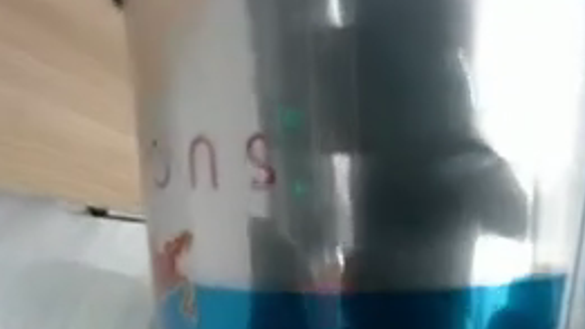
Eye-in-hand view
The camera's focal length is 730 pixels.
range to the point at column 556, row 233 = 7 cm
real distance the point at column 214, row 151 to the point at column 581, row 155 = 3 cm
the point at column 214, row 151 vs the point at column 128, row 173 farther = the point at column 128, row 173
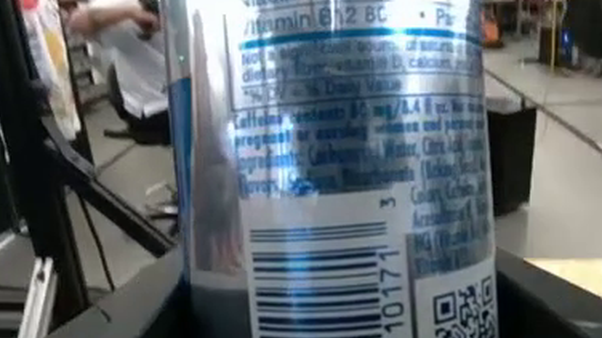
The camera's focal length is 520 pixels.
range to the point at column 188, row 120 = 8 cm
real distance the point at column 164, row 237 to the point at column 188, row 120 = 50 cm
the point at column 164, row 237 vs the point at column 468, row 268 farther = the point at column 164, row 237
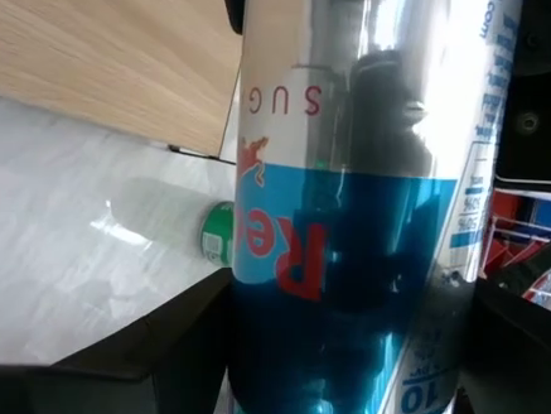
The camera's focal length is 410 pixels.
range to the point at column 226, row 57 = 30 cm
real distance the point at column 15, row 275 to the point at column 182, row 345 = 23 cm
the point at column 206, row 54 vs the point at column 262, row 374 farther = the point at column 206, row 54
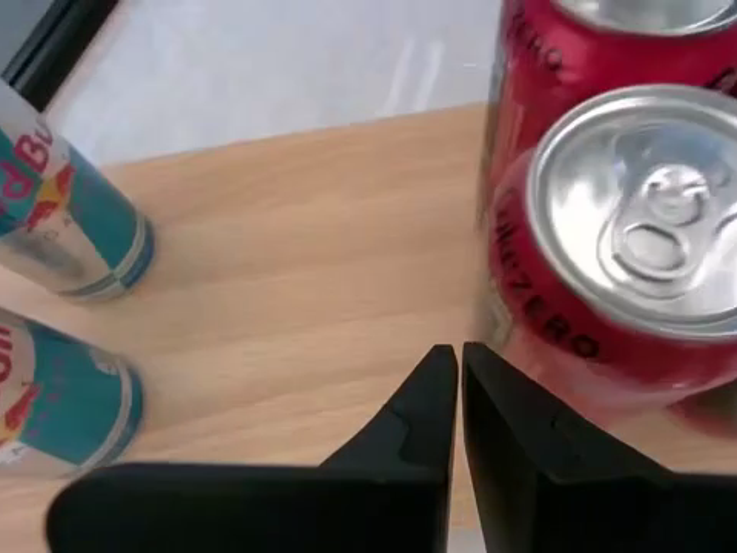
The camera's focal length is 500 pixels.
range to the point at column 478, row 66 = 32 cm
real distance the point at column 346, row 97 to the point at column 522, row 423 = 29 cm
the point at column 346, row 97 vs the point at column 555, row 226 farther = the point at column 346, row 97
